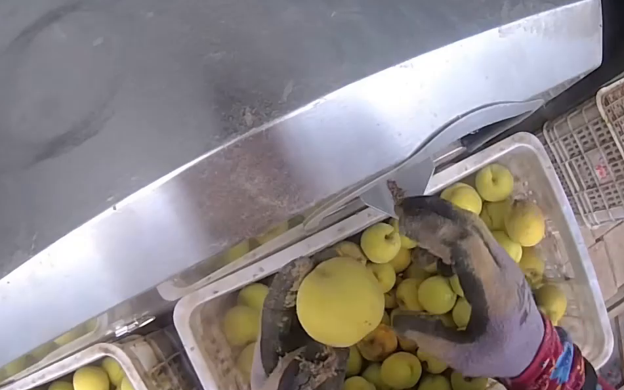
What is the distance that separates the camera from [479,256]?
0.777ft

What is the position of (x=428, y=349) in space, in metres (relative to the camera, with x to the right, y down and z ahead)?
(0.081, 0.105, 0.256)

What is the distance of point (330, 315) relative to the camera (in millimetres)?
261

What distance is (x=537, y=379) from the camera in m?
0.25

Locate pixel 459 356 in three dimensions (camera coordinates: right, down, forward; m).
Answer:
(0.101, 0.108, 0.246)

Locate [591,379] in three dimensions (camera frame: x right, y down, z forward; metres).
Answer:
(0.245, 0.154, 0.261)

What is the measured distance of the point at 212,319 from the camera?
54.5cm

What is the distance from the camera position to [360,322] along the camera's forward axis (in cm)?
25.8

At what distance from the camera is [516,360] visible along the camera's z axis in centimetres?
24.5

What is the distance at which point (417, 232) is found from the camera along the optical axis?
24.9cm

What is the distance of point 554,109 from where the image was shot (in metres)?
1.16

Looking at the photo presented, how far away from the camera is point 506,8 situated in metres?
0.18
